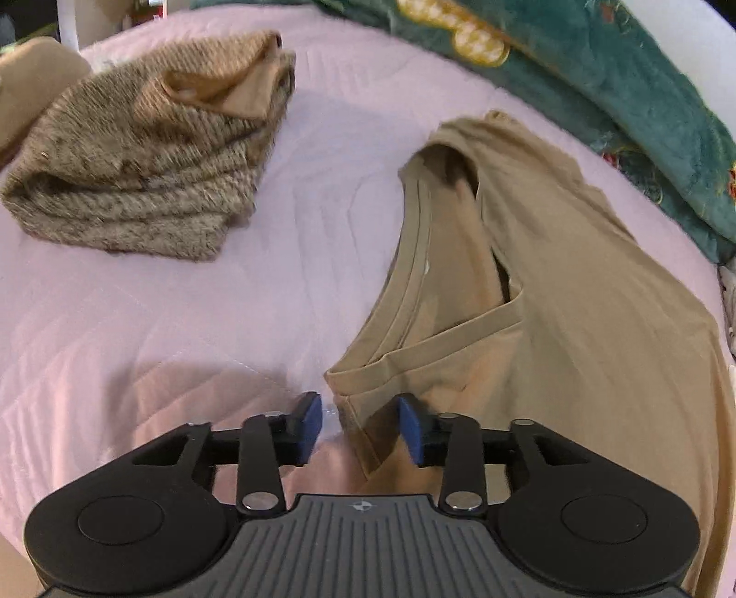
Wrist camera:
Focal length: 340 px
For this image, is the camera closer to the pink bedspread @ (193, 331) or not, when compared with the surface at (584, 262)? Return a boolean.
True
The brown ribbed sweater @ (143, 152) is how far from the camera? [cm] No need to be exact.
15 centimetres
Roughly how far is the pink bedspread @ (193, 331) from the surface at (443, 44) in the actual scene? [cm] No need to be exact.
57 centimetres
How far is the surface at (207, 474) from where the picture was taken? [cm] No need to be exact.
7 centimetres
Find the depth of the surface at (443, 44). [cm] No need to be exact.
42 centimetres
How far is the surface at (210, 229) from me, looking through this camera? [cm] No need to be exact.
17 centimetres
